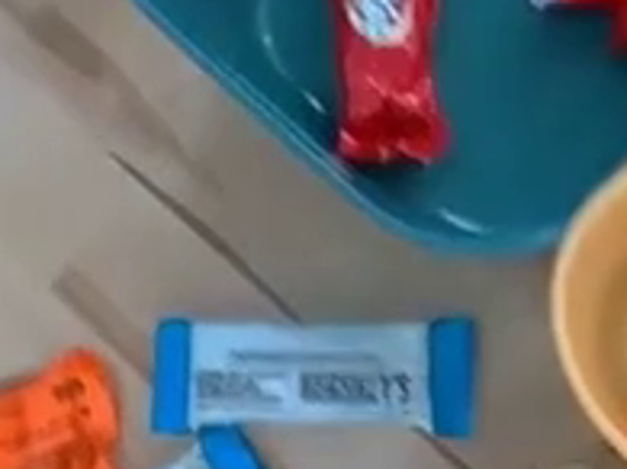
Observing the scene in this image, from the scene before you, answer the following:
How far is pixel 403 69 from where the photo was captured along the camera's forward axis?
0.955ft

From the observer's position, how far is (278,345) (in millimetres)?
295

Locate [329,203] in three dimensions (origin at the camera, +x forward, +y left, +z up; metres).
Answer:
(0.314, -0.005, 0.008)

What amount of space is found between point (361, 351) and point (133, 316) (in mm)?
76

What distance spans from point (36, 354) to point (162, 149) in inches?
2.94

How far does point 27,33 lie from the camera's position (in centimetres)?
34.8

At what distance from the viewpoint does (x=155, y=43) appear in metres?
0.34

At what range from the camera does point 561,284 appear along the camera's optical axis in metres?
0.21

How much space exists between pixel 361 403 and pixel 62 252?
10.9cm

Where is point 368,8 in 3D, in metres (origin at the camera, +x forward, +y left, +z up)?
(0.296, -0.016, 0.062)

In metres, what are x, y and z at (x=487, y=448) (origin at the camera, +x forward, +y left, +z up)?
(0.291, -0.050, -0.061)

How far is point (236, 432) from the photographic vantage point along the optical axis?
11.88 inches

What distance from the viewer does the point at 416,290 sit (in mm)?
304

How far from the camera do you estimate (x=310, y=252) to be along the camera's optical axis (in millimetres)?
313

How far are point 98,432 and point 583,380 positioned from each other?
15.7cm

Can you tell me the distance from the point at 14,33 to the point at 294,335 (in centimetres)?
14.0

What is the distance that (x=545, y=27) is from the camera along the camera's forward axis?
30.5 centimetres

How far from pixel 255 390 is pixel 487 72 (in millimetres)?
113
